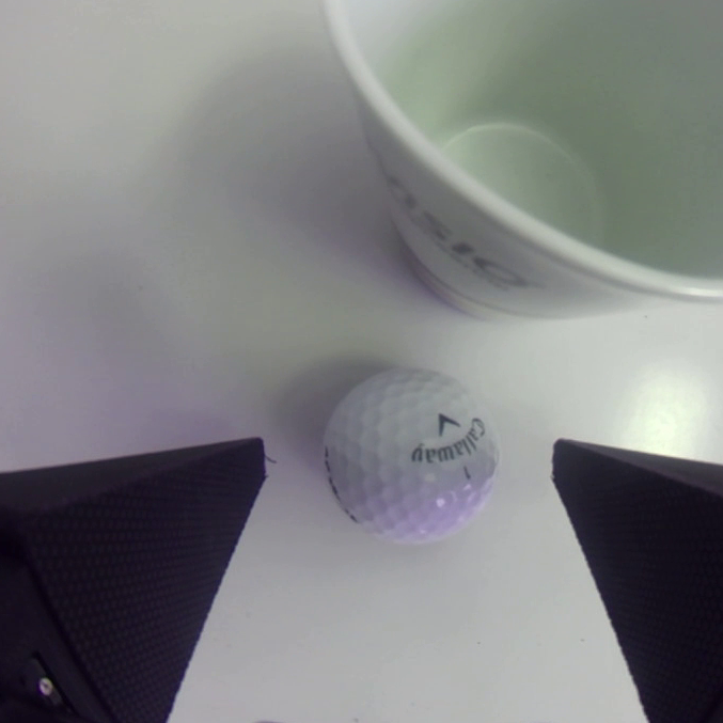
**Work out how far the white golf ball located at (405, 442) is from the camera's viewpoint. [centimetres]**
9.7

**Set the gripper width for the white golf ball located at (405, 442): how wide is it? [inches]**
1.5

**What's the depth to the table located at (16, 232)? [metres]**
0.142

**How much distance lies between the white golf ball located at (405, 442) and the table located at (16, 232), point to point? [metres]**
0.172

